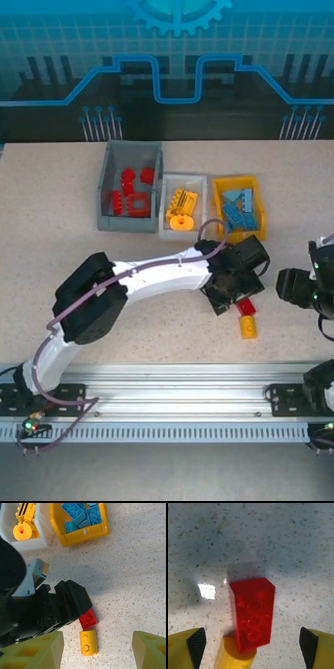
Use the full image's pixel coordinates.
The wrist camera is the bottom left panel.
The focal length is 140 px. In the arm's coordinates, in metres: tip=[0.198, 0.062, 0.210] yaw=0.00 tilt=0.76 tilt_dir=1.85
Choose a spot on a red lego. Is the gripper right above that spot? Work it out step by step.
Red lego: at (88, 619)
Spot straight below the gripper: (121, 628)
Gap right in the picture ≈ -0.066 m
Gap up in the picture ≈ 0.017 m
Picture right, in the arm's axes = (cos(yaw), sin(yaw)) = (cos(0.00), sin(0.00)) = (1.000, 0.000)
Picture up, in the arm's axes = (-sin(yaw), cos(yaw)) = (0.000, 1.000)
Move = gap right × picture right + gap up × picture up = -0.066 × (1.000, 0.000) + 0.017 × (0.000, 1.000) = (-0.066, 0.017) m
New position = tip + move = (0.198, 0.062) + (-0.066, 0.017) = (0.132, 0.079) m
Length of the move = √((-0.066)² + 0.017²) = 0.068 m
Lined up (within 0.02 m)? 0.068 ≥ 0.02, so no
